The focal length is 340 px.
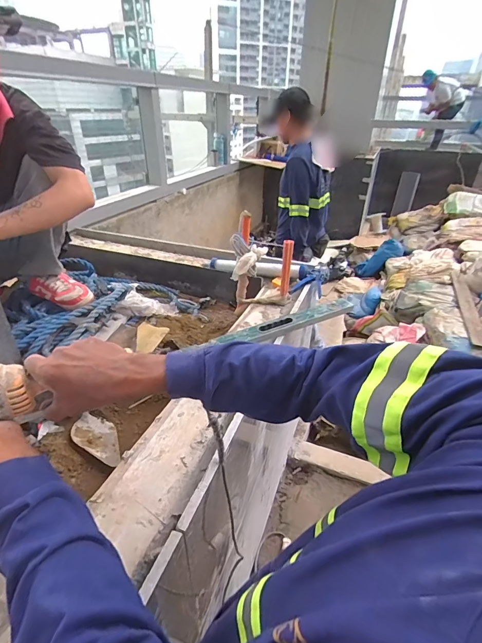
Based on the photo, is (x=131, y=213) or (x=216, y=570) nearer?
(x=216, y=570)

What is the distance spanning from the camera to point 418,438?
293 mm

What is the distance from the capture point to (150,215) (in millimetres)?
2390

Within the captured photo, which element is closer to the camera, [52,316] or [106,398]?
[106,398]

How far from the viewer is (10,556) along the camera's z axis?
0.980 ft

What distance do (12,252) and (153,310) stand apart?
454 millimetres

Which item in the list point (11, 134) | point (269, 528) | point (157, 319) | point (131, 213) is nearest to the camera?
point (11, 134)

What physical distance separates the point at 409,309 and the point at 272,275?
54.62 inches

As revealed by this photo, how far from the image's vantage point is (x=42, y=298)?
3.476 ft

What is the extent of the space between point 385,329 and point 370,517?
2256mm

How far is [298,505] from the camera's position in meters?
1.512

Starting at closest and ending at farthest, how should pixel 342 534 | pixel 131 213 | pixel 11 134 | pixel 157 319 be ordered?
pixel 342 534 < pixel 11 134 < pixel 157 319 < pixel 131 213

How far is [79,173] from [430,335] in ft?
6.671

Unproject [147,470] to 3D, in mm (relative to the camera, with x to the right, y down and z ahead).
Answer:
(-189, 302, 681)

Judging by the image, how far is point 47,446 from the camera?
0.773 metres

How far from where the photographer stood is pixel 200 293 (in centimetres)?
146.5

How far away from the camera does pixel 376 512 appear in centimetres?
24.9

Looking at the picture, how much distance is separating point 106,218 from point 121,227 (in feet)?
0.347

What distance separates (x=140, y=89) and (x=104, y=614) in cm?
242.2

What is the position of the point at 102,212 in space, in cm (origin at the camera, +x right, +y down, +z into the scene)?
(-85.5, -67.1, 207.0)

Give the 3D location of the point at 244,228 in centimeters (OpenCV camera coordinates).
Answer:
(1.3, -30.5, 110.0)

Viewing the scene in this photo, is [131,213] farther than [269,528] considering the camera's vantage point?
Yes

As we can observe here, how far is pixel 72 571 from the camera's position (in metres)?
0.304
